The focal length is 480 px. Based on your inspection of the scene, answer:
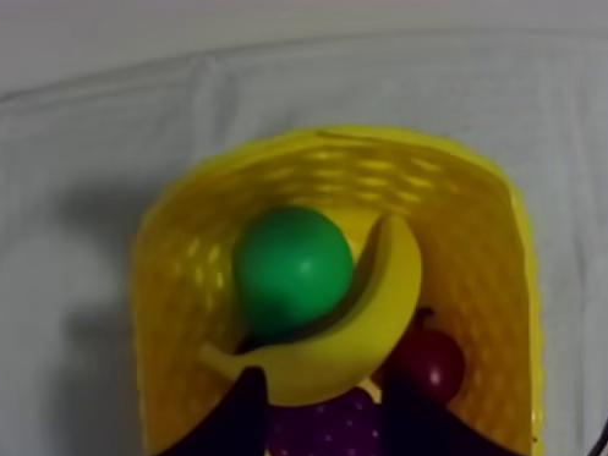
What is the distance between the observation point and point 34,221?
0.366m

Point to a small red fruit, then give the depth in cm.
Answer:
(431, 362), 25.6 cm

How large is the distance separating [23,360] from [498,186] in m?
0.387

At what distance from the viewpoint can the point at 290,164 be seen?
24.9cm

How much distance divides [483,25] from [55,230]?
39.3 cm

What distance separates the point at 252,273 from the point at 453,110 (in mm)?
198

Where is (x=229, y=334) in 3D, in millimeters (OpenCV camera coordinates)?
(-45, 64, 280)

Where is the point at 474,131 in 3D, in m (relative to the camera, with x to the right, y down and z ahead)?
(0.127, -0.073, 0.333)

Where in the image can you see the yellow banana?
(349, 329)

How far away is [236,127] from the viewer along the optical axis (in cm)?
35.7

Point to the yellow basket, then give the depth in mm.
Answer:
(171,268), 247 mm

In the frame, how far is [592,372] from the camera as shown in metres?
0.292

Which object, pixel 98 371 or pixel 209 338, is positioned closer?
pixel 209 338

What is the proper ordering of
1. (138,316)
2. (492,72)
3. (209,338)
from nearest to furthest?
(138,316) → (209,338) → (492,72)

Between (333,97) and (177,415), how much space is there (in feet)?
0.817

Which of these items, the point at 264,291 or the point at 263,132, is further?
the point at 263,132

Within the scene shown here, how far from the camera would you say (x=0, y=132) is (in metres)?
0.387

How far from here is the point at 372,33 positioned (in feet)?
1.160

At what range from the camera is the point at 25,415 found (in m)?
0.339

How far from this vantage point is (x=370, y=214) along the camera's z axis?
29.3cm

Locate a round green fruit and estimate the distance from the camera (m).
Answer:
(292, 268), 0.252 m
